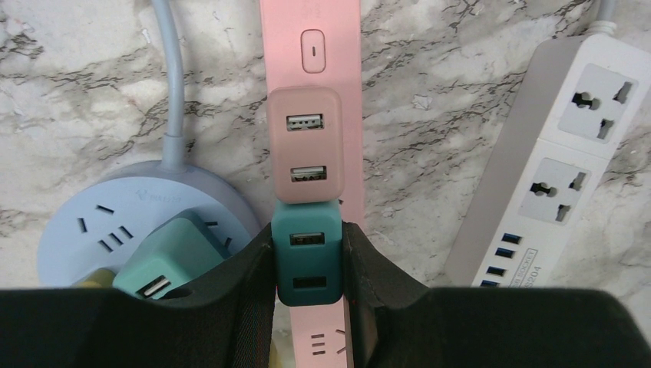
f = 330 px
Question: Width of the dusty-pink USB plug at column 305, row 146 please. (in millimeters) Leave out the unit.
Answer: 25

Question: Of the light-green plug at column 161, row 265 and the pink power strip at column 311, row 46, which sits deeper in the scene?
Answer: pink power strip

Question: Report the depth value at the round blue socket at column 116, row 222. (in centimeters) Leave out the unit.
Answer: 15.9

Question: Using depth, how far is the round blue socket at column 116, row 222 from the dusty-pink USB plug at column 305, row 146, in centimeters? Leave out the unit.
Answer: 10.9

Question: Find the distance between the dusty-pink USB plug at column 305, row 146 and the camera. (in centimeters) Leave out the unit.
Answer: 11.4

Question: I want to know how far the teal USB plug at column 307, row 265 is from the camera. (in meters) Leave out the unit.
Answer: 0.123

